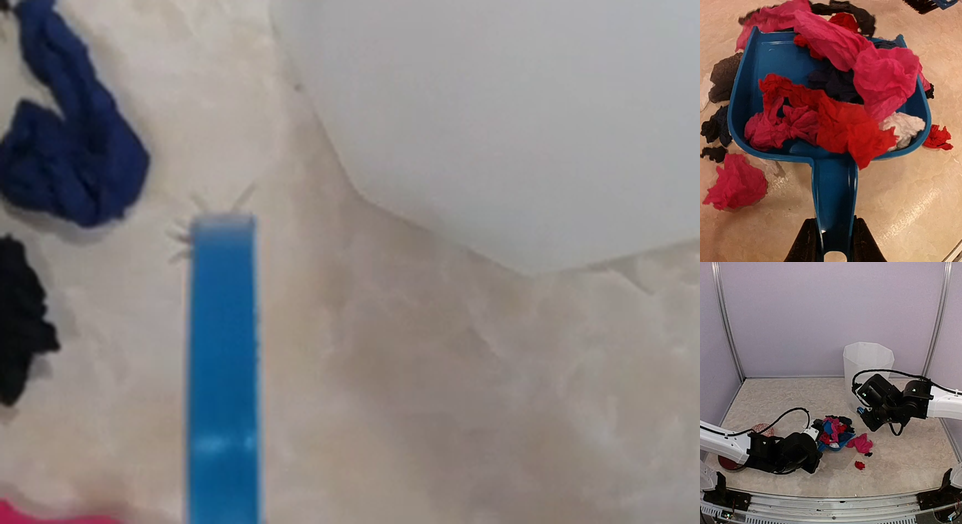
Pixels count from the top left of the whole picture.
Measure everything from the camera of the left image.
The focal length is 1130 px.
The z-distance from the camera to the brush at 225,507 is 11 centimetres.
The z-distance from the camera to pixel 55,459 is 28 centimetres.
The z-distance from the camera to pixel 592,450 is 35 centimetres.
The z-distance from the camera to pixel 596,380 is 36 centimetres.
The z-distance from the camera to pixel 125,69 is 32 centimetres.
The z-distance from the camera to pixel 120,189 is 29 centimetres.
